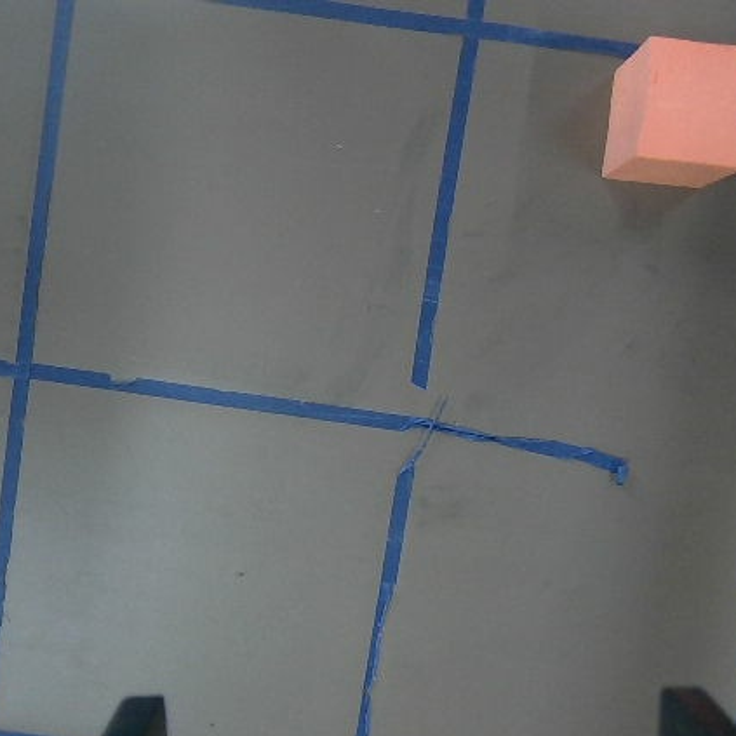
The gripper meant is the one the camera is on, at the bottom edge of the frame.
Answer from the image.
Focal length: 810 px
To center on the orange block at [682, 94], the arm must translate right.
In the tool frame, the up-or-down offset from the tool line to the orange block at [682, 94] is 20cm up.
